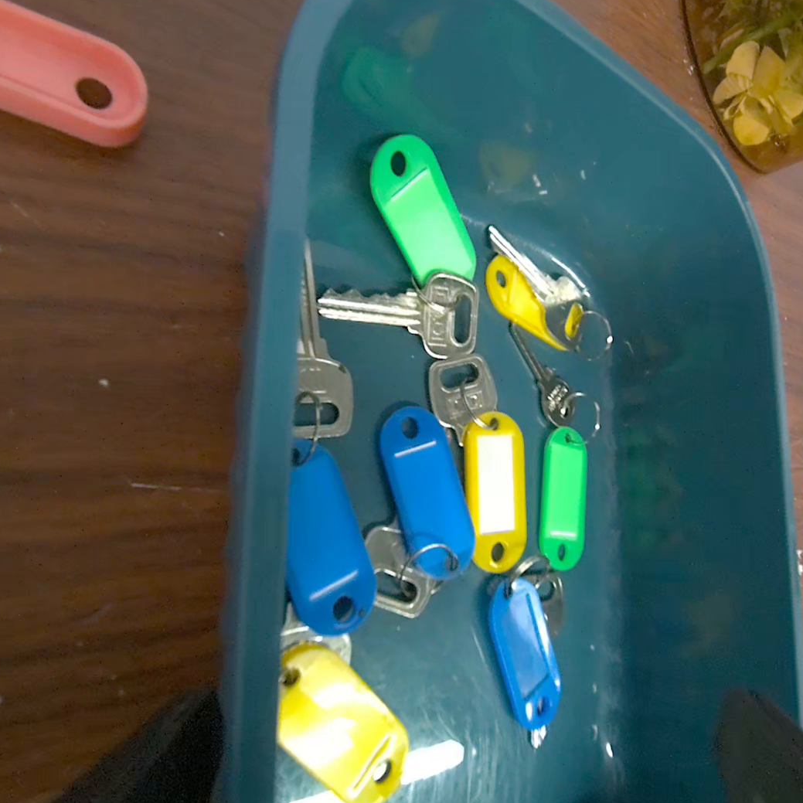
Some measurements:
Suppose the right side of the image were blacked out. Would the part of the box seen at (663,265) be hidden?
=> yes
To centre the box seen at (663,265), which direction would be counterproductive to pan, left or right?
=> left
